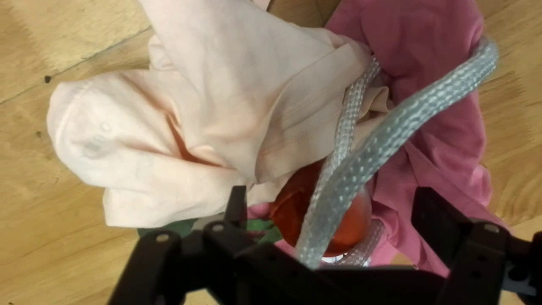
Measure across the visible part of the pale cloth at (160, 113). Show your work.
True size ≈ 18.3 cm
Edges: (48, 113), (339, 113)
Size in the image = 339 − 48 = 291 px
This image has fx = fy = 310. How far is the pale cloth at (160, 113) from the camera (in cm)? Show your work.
Depth = focal length × true size / size in the image = 310 × 18.3 / 291 = 19.5 cm
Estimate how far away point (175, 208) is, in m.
0.208
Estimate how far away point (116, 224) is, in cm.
22.2
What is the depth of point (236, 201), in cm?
13.8
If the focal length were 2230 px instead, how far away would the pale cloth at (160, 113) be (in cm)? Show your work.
Depth = focal length × true size / size in the image = 2230 × 18.3 / 291 = 140.2 cm
